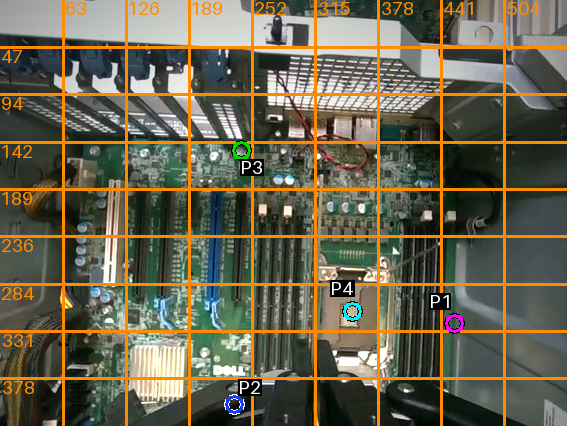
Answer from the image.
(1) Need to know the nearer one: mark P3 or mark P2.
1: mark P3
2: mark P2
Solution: 2
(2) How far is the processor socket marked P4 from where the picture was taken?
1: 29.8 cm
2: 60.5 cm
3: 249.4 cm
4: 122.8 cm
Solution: 1
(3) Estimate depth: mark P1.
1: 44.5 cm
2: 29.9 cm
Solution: 2
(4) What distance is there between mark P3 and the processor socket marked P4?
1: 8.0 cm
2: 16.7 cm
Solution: 2
